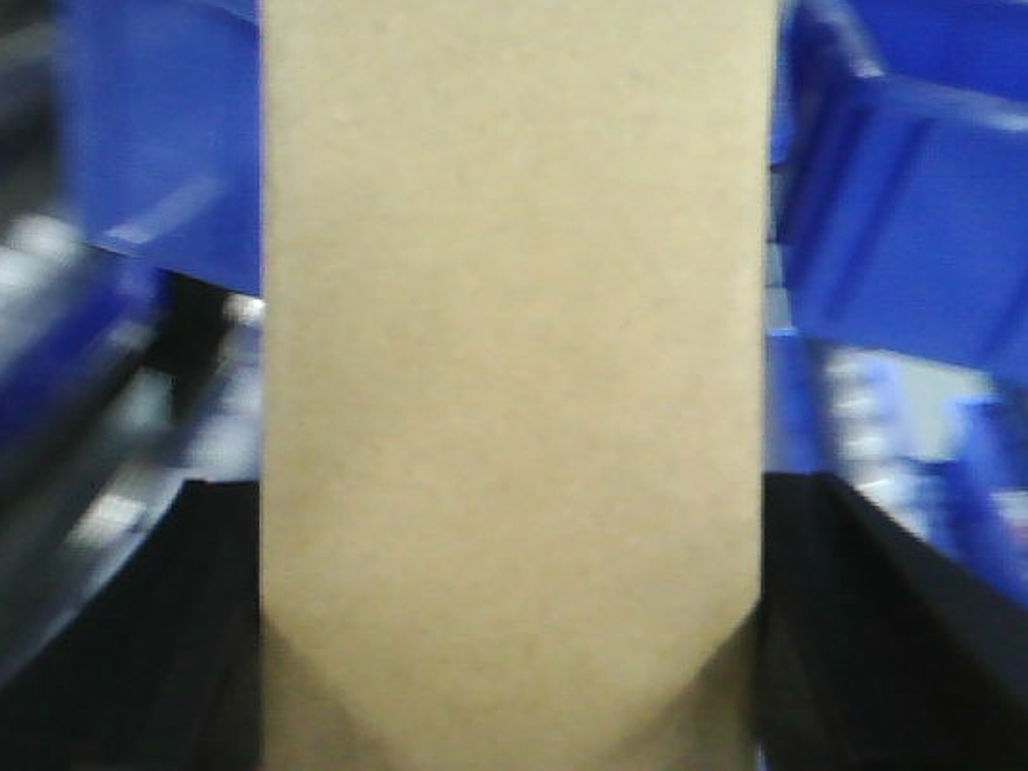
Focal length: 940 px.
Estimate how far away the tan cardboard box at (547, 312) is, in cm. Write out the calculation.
Actual size ≈ 4.8 cm
Opposite edges: (267, 312), (761, 312)
Size in pixels = 761 - 267 = 494 px
Depth = focal length · actual size / size in pixels = 940 · 4.8 / 494 = 9.1 cm
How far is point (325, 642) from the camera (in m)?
0.091
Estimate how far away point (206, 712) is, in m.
0.073
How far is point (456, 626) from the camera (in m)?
0.091
